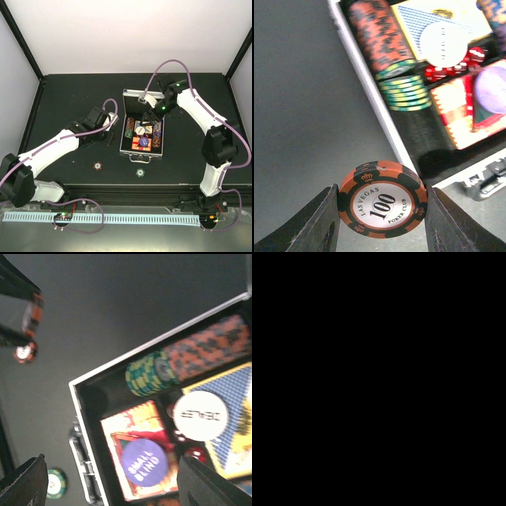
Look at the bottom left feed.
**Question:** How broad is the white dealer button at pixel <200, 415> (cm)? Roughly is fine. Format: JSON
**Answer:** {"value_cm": 5}

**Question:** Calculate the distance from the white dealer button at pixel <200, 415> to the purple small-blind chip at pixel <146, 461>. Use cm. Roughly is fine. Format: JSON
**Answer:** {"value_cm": 7}

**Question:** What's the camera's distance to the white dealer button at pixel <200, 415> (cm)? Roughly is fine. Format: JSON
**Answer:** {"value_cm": 21}

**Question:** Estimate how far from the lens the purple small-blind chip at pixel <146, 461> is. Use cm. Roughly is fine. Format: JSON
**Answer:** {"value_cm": 22}

